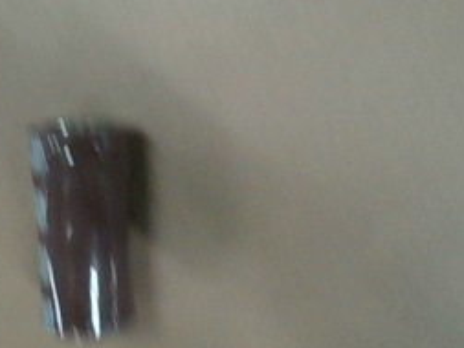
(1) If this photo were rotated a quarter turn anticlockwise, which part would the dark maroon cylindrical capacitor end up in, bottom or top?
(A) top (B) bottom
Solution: B
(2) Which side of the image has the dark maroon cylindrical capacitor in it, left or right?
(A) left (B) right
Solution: A
